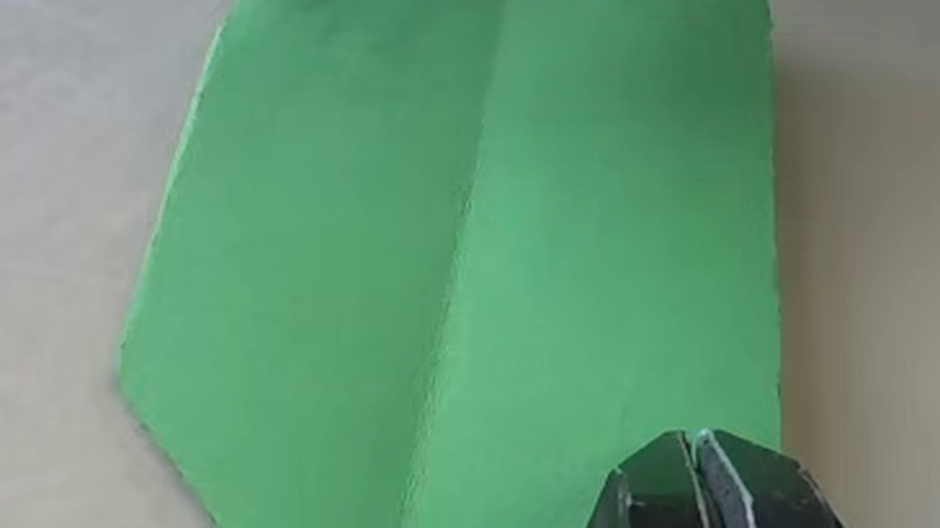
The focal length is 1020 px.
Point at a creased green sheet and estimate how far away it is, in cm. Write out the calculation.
Position in the image: (464, 253)
Opposite edges: (121, 359), (775, 438)
Apparent size = sqrt((775 - 121)^2 + (438 - 359)^2) = 659 px
Actual size: about 7.1 cm
Depth = focal length * actual size / apparent size = 1020 * 7.1 / 659 = 11.0 cm
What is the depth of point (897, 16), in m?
0.157
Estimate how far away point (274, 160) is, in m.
0.119
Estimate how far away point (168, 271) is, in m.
0.113
